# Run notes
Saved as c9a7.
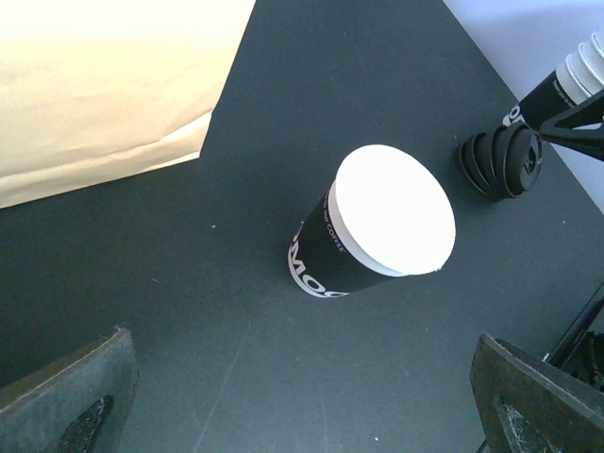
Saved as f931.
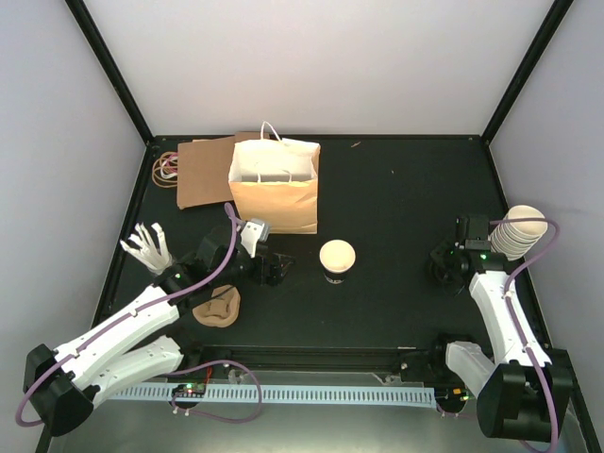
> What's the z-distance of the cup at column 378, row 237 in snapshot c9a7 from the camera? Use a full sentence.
Seen from the camera, the cup at column 378, row 237 in snapshot c9a7 lies at a depth of 212 mm.
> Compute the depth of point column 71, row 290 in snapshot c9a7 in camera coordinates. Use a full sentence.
Point column 71, row 290 in snapshot c9a7 lies at roughly 231 mm from the camera.
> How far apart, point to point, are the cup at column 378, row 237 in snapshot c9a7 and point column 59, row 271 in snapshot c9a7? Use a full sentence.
Going straight from the cup at column 378, row 237 in snapshot c9a7 to point column 59, row 271 in snapshot c9a7 covers 200 mm.
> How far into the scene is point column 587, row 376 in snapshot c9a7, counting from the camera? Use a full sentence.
The estimated depth of point column 587, row 376 in snapshot c9a7 from the camera is 387 mm.
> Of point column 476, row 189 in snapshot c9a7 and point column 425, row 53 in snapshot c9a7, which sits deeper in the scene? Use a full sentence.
Of point column 476, row 189 in snapshot c9a7 and point column 425, row 53 in snapshot c9a7, the more remote from the camera is point column 425, row 53 in snapshot c9a7.
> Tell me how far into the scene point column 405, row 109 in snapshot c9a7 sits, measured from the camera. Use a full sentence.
The estimated depth of point column 405, row 109 in snapshot c9a7 from the camera is 461 mm.
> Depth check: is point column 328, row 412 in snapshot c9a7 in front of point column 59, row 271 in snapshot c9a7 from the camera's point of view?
no
